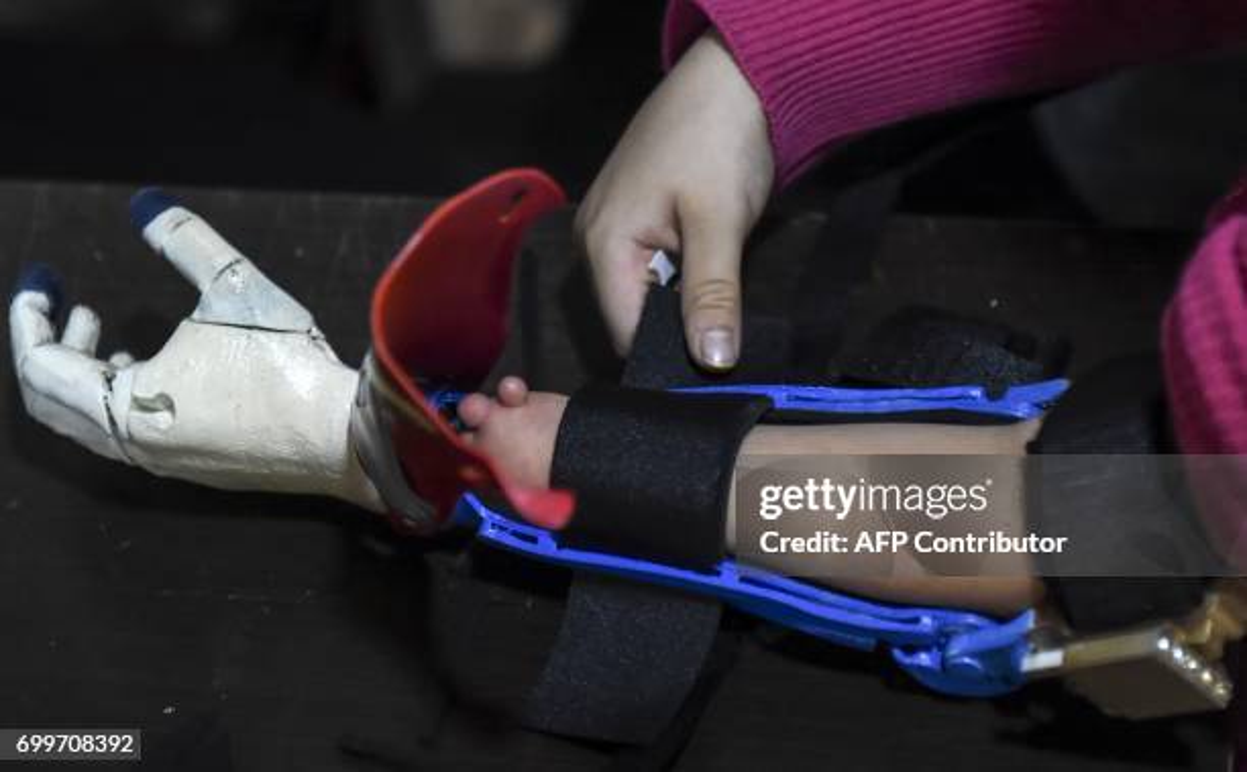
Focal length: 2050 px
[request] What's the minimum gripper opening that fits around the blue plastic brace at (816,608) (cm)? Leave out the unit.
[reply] 8.0
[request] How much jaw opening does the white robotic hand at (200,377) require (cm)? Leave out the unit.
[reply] 8.2
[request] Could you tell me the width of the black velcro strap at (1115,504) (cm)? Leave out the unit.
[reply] 5.1
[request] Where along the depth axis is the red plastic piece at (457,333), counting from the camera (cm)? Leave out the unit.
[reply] 68.8
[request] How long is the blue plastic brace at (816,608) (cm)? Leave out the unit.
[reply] 19.5
